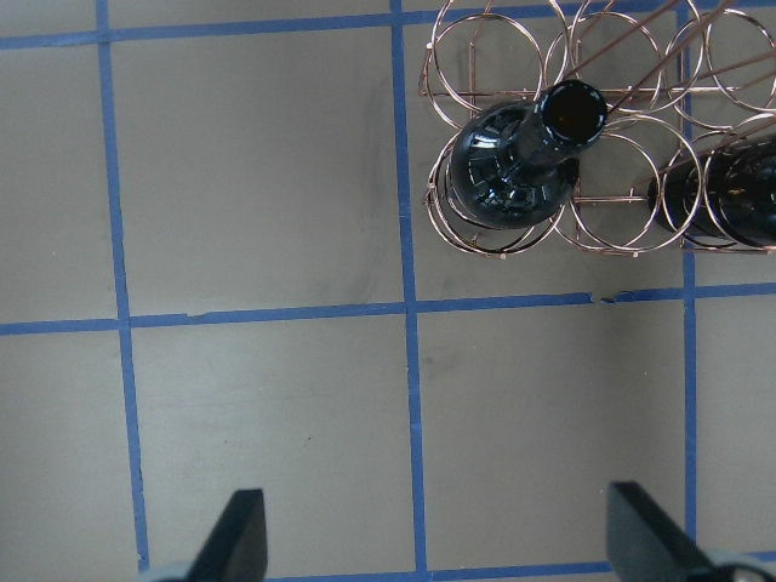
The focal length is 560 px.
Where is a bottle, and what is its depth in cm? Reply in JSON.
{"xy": [513, 163], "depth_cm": 27.6}
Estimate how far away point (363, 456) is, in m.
0.485
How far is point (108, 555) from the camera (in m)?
0.492
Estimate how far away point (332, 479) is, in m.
0.487
